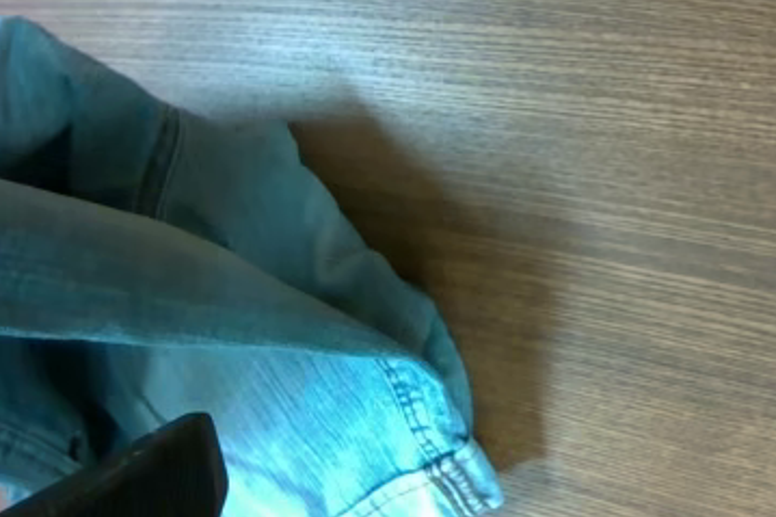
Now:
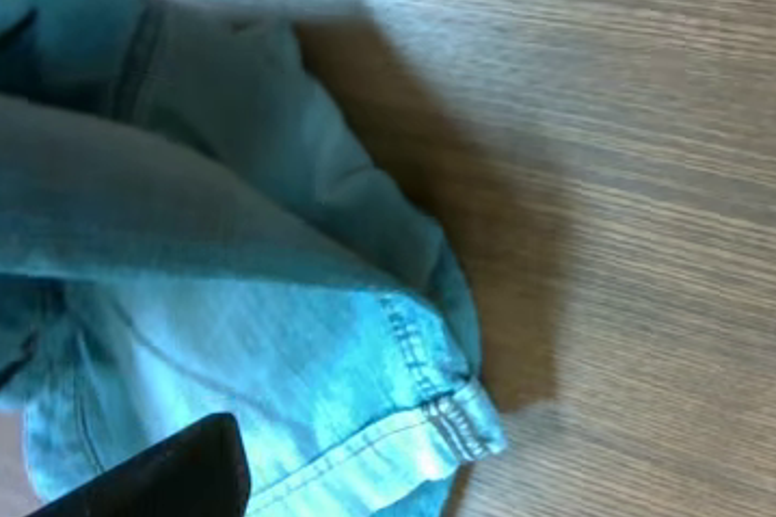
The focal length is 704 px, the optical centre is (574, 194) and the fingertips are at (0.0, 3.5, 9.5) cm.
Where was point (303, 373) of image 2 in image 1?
[314, 443]
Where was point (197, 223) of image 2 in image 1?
[210, 292]
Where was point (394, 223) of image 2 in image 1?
[389, 299]
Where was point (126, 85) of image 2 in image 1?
[148, 189]
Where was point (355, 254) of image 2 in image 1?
[356, 320]
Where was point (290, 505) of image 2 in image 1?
out of view
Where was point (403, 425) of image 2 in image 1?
[406, 487]
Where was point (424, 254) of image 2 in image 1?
[418, 325]
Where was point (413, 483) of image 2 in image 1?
out of view
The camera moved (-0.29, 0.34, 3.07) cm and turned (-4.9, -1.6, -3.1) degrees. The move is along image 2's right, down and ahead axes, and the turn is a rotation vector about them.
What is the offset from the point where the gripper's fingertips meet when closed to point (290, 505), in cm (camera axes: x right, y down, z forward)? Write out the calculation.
Match in image 1: out of view, so can't triangulate
Estimated depth ≈ 25.9 cm
Right of the camera ≈ -10.6 cm
Down from the camera ≈ 11.5 cm
Offset = (right, down, depth) − fingertips = (-10.6, 11.5, 25.9) − (0.0, 3.5, 9.5) = (-10.6, 8.0, 16.4) cm
Between the fingers? no
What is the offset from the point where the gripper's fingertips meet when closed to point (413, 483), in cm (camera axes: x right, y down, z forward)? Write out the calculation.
Match in image 1: out of view, so can't triangulate
Estimated depth ≈ 25.9 cm
Right of the camera = (x − centre x) × depth ÷ focal length = (413 − 574) × 25.9 ÷ 704 = -5.9 cm
Down from the camera = (y − centre y) × depth ÷ focal length = (483 − 194) × 25.9 ÷ 704 = 10.6 cm
Offset = (right, down, depth) − fingertips = (-5.9, 10.6, 25.9) − (0.0, 3.5, 9.5) = (-5.9, 7.1, 16.4) cm
Between the fingers? no
